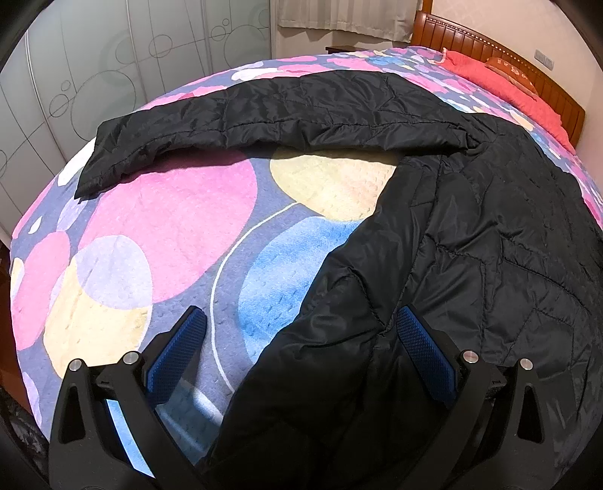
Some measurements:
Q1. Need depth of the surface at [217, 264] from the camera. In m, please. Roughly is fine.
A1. 0.11 meters

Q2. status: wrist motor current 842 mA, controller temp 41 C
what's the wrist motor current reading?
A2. 842 mA

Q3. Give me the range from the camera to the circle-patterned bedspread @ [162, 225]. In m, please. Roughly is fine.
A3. 0.13 meters

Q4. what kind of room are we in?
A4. a bedroom

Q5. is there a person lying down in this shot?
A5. No, nobody is in view.

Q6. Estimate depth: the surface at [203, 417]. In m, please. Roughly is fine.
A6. 0.07 meters

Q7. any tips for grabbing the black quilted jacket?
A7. pinch a fold of fabric and lift slowly

